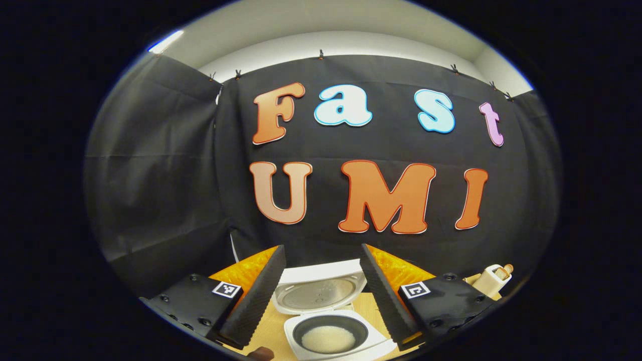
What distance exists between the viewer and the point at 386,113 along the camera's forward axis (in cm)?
52.7

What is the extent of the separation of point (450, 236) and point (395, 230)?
0.868ft

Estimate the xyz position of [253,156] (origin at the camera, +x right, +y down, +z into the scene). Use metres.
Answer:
(-0.312, -0.129, 0.694)

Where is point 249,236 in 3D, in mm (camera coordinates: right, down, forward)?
(-382, 340, 751)

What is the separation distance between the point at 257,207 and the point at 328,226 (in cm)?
36.3

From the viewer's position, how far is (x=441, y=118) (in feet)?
1.514

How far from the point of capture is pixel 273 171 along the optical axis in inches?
25.90

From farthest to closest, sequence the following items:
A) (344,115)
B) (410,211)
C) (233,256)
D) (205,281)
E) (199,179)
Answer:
(233,256) > (199,179) > (344,115) > (410,211) > (205,281)

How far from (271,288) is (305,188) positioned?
0.526 metres

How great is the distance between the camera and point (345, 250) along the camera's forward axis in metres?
0.583

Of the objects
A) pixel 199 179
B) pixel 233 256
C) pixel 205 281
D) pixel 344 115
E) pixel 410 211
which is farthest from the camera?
pixel 233 256

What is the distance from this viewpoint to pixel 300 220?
634 millimetres

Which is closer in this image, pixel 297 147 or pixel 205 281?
pixel 205 281

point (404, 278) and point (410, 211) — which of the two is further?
point (410, 211)

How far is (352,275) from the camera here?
26.3cm

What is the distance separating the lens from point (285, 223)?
0.661m

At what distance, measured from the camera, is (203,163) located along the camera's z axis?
678mm

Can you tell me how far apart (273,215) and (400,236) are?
54.2cm

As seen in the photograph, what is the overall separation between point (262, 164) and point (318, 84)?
0.486 metres

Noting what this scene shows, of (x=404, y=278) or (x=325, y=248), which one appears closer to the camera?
(x=404, y=278)

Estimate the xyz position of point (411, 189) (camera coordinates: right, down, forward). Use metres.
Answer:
(0.325, 0.035, 0.508)

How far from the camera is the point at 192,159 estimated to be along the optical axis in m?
0.604

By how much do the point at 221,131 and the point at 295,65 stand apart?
582mm
